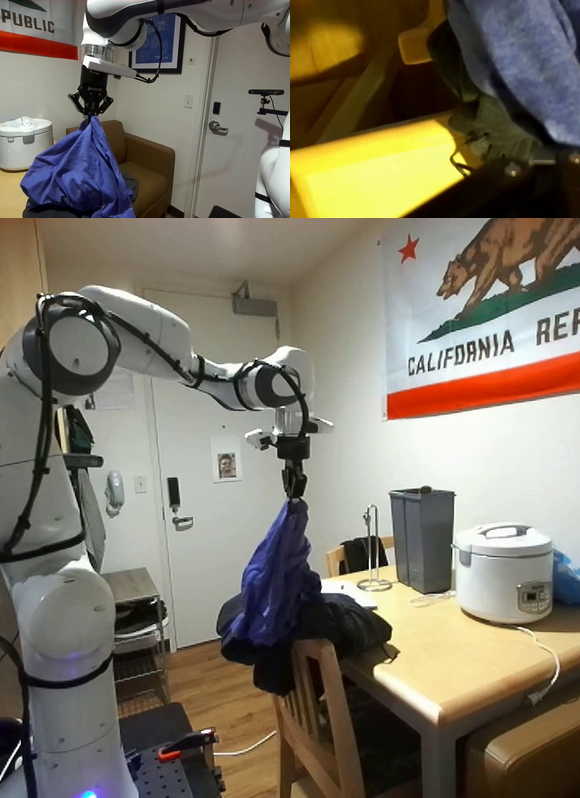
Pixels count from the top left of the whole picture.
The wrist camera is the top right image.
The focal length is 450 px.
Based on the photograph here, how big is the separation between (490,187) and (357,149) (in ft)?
1.628

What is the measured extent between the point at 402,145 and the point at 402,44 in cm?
17.3

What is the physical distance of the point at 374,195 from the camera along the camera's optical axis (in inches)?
24.08

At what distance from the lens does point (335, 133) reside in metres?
0.688

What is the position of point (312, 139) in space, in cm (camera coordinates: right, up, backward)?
(-20.1, -5.0, -79.5)

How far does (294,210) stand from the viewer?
0.697 meters

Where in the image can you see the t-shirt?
(545, 6)

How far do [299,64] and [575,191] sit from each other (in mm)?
1345

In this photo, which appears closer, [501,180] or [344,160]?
[501,180]

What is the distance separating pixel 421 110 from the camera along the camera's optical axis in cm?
135.8

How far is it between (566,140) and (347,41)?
4.119 ft

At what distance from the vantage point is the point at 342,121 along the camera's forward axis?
2.394 ft

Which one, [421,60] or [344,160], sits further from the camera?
[344,160]

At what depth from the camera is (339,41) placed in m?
1.347

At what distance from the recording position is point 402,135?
1.908 ft

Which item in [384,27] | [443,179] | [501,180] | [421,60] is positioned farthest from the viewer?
[384,27]

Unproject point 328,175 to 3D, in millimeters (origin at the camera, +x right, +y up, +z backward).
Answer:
(-132, -83, -603)

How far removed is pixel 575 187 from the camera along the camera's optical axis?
106mm
